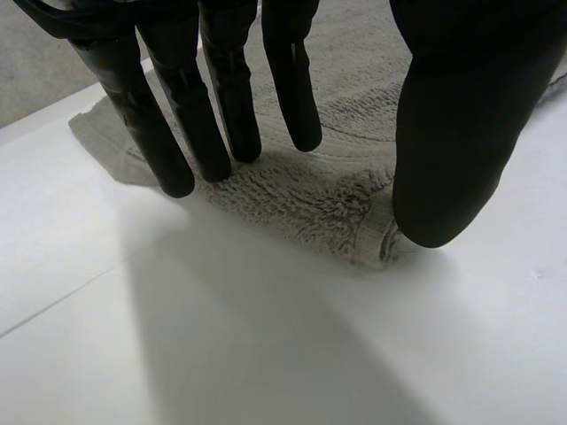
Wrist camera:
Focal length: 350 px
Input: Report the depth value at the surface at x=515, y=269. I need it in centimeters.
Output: Around 11.5 centimeters.
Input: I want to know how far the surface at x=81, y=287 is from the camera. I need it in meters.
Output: Around 0.169 meters.
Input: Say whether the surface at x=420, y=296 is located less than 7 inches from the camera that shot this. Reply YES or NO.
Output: YES.
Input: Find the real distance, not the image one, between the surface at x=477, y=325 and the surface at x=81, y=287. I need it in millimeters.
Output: Around 171 millimeters.
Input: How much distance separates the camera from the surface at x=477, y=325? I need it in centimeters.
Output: Around 10.6 centimeters.
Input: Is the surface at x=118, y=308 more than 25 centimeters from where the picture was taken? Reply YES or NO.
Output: NO.
